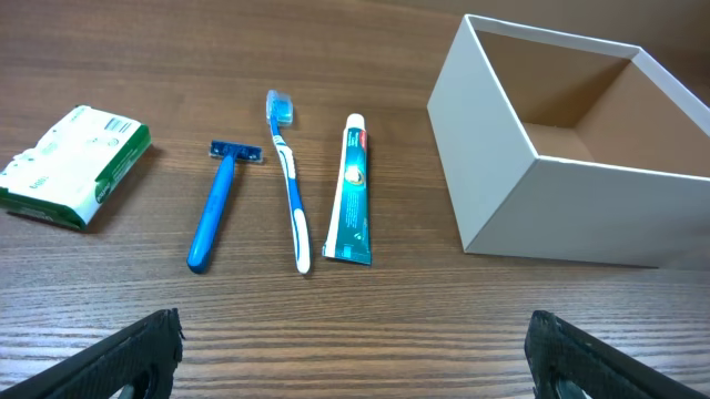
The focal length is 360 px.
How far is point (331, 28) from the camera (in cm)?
47.4
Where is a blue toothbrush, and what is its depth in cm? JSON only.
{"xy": [280, 105], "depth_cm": 33.6}
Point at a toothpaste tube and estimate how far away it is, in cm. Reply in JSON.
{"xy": [346, 247], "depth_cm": 25.5}
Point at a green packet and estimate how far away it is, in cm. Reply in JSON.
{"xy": [60, 177], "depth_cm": 22.6}
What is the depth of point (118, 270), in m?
0.222
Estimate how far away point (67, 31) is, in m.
0.366
